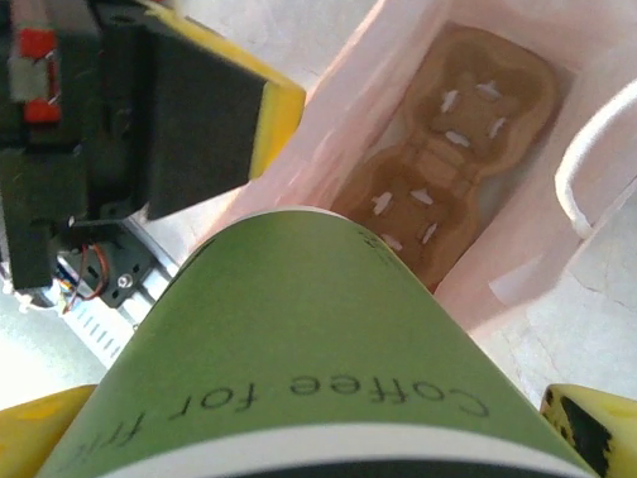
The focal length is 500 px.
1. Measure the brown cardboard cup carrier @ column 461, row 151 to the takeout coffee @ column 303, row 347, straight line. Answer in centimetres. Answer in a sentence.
The Euclidean distance from the brown cardboard cup carrier @ column 461, row 151 to the takeout coffee @ column 303, row 347 measures 37cm.
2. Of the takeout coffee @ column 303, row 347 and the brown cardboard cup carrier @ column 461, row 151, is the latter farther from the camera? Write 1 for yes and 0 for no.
1
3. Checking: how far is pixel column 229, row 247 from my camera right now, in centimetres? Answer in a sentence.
In camera coordinates, pixel column 229, row 247 has a depth of 10cm.
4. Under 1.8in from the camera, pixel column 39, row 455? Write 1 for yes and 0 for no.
0
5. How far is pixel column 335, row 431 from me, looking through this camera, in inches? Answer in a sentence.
Pixel column 335, row 431 has a depth from the camera of 2in.
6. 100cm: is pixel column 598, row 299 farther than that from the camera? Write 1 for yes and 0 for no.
0
